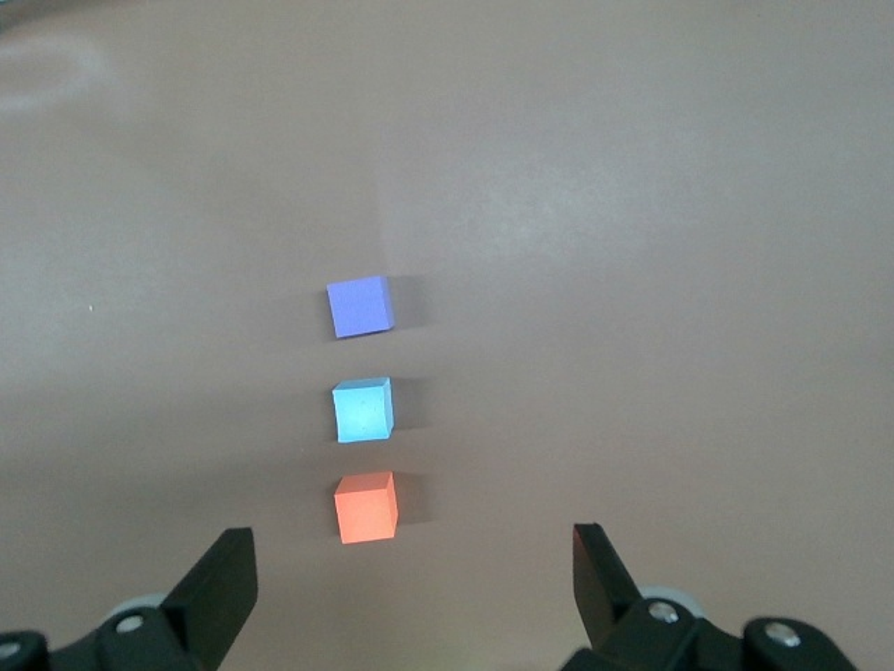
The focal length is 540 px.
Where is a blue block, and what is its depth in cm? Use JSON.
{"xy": [365, 413], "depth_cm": 60.4}
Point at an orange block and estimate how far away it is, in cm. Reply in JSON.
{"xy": [365, 496], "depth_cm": 62.5}
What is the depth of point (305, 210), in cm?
64.3
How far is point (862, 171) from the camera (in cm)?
63.0
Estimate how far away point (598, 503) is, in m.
0.681
